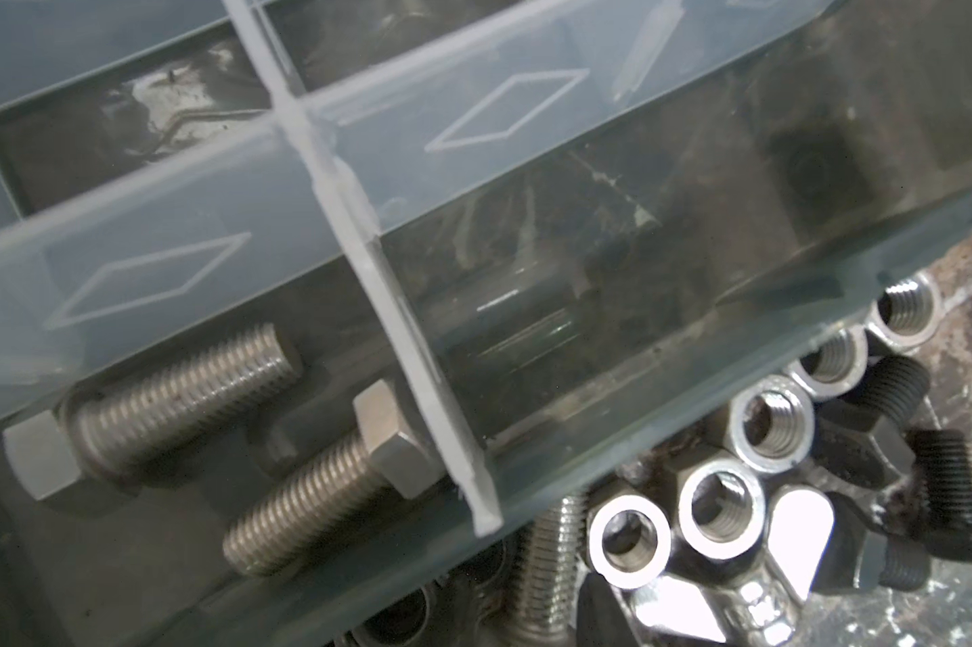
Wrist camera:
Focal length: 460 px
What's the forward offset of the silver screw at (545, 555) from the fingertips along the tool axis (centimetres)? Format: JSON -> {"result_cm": 1.4}
